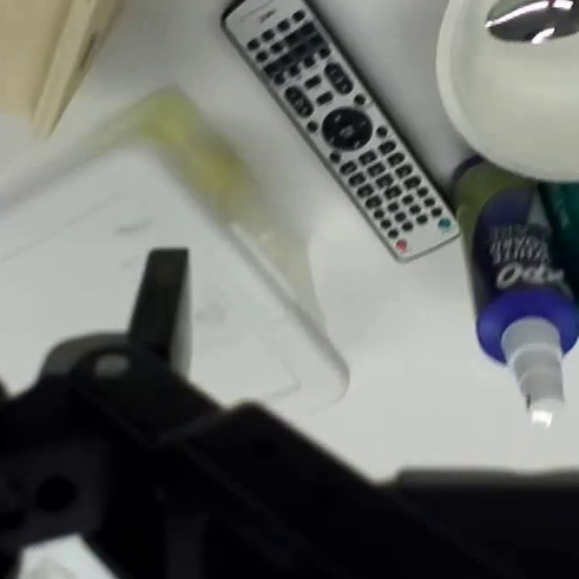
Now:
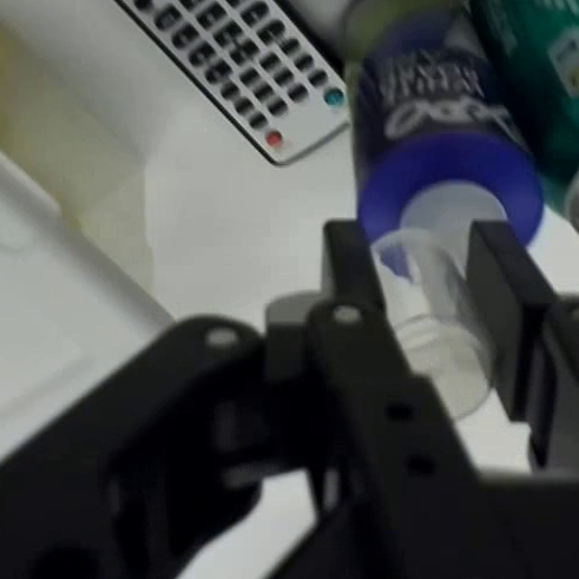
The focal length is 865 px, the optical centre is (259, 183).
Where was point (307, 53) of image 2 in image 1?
[431, 197]
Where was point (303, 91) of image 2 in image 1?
[425, 218]
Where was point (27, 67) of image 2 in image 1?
[243, 180]
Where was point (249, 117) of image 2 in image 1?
[388, 230]
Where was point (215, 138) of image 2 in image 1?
[360, 237]
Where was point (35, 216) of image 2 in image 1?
[288, 302]
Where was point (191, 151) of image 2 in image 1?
[339, 241]
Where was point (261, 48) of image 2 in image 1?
[403, 191]
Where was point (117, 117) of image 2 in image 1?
[294, 215]
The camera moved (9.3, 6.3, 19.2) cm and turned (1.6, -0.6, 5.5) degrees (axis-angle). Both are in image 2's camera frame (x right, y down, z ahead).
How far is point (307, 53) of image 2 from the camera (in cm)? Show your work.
Match in image 1: (431, 197)
Lens distortion: small
With the camera's turn undone = (431, 197) rotated by (-1.6, 0.6, -5.5) degrees = (442, 204)
Shift in y = 204 - 53 = 151 px
Pixels from centre = 204 - 183 = 21 px
Depth = (focal length · move down - pixels from centre · move ahead) / shift = (865 · 6.3 - 21 · 19.2) / 151 = (5449.5 - 403.2) / 151 = 5046.3 / 151 = 33.4 cm
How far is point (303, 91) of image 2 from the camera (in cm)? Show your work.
Match in image 1: (425, 218)
Lens distortion: small
With the camera's turn undone = (425, 218) rotated by (-1.6, 0.6, -5.5) degrees = (438, 226)
Shift in x = 438 - 303 = 135 px
Pixels from centre = 438 - 259 = 179 px
Depth = (focal length · move right - pixels from centre · move ahead) / shift = (865 · 9.3 - 179 · 19.2) / 135 = (8044.5 - 3436.8) / 135 = 4607.7 / 135 = 34.1 cm
